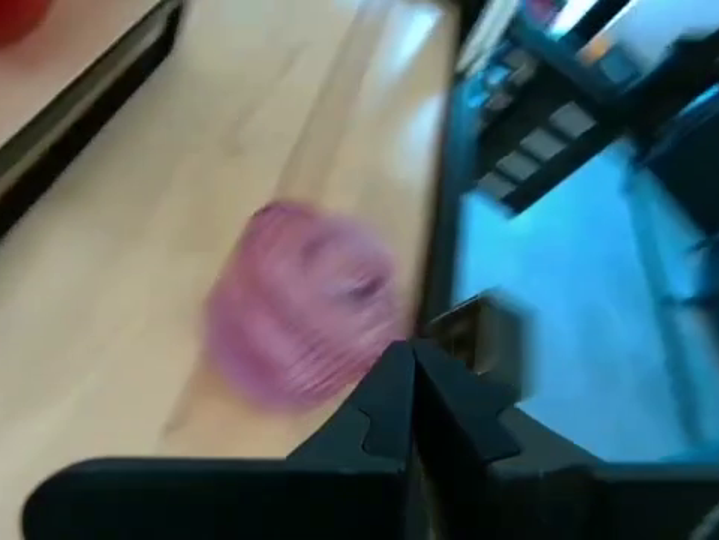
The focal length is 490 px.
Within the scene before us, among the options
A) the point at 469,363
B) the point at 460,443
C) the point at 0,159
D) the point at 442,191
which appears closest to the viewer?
the point at 460,443

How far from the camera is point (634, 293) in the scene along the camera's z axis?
2137 mm

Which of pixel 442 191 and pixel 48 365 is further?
pixel 442 191

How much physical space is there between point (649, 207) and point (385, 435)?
309.5 cm

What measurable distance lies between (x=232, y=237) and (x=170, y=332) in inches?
2.31

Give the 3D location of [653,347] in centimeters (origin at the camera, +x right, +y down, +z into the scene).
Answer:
(122.9, 32.3, 200.1)

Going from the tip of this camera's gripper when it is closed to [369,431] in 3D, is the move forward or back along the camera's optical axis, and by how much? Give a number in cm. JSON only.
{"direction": "back", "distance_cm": 4.5}

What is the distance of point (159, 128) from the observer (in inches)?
9.78

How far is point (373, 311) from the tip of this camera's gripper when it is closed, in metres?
0.05

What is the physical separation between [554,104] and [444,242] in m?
0.36

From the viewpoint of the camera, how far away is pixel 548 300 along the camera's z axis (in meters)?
1.78

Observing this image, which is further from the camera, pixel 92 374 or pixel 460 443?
pixel 92 374

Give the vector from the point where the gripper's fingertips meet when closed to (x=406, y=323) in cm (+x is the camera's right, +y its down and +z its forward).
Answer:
(1.5, 0.9, 16.0)

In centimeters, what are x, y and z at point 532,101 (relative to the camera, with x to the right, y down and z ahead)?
(20.4, -19.9, 57.1)

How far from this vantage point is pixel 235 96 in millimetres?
288

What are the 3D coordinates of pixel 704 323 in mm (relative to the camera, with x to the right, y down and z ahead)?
(1670, 258, 2312)

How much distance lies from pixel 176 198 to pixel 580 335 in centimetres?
180.9

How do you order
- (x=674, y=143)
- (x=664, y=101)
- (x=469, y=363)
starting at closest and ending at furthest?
(x=469, y=363)
(x=664, y=101)
(x=674, y=143)

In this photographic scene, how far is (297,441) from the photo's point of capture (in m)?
0.21

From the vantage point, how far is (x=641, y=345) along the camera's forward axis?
1960 millimetres

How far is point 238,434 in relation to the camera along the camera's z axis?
19.5cm

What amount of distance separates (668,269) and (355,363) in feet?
9.06

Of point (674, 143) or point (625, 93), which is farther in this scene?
point (674, 143)

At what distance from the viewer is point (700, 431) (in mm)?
1874

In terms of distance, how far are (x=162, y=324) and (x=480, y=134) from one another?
518 millimetres

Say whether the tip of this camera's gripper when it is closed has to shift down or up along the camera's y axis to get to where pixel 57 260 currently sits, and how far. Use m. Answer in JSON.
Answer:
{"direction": "up", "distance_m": 0.024}

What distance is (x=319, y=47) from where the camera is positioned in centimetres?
35.7
